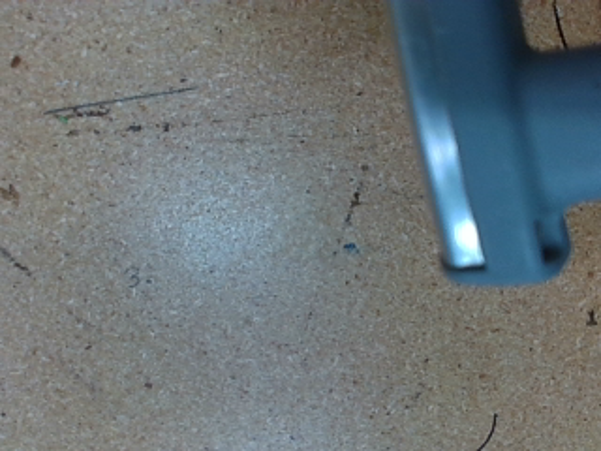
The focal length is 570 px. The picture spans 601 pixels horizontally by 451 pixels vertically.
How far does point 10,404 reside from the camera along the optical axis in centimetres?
25.4

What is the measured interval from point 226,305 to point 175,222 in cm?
4.3

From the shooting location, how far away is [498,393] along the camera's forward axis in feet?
0.898

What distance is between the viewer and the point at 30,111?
0.233m

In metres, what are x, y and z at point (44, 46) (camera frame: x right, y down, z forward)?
(-0.105, -0.070, 0.229)

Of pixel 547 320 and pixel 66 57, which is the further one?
pixel 547 320

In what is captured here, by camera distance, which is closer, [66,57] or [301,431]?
[66,57]

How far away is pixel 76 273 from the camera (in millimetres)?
246

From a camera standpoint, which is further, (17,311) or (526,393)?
(526,393)

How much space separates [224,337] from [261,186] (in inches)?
2.74

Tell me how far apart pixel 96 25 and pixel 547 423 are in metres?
0.270

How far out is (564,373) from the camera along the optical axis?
27.5 cm

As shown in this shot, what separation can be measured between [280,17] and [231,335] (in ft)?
0.451

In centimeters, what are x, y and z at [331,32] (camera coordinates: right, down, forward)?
(0.9, -7.8, 23.8)

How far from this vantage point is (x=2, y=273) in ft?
0.798

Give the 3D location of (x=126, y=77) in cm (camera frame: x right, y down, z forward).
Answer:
(-7.4, -5.9, 23.4)

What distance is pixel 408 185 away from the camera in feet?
0.828

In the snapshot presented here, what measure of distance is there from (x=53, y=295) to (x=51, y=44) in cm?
10.4

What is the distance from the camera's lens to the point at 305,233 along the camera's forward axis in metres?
0.252

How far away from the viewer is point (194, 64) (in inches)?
9.27
